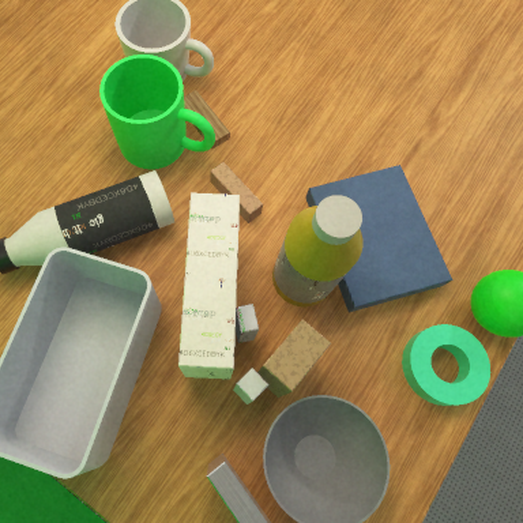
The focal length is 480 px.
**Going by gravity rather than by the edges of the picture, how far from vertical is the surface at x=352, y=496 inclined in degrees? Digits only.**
35

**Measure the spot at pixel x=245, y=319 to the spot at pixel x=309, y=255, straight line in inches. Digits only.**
3.0

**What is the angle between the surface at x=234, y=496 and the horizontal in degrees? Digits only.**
0

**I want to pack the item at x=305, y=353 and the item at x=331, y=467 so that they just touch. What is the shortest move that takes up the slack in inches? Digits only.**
0.3

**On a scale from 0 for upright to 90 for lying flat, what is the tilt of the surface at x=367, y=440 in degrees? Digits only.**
30

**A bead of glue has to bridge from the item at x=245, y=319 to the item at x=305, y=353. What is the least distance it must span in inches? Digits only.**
0.8

